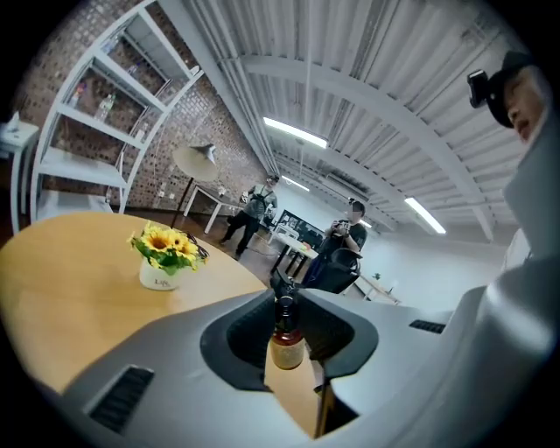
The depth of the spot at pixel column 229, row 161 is 3.09 metres.
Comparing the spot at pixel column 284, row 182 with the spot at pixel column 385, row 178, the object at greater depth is the spot at pixel column 284, row 182.
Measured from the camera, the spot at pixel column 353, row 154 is 2.51 metres away.
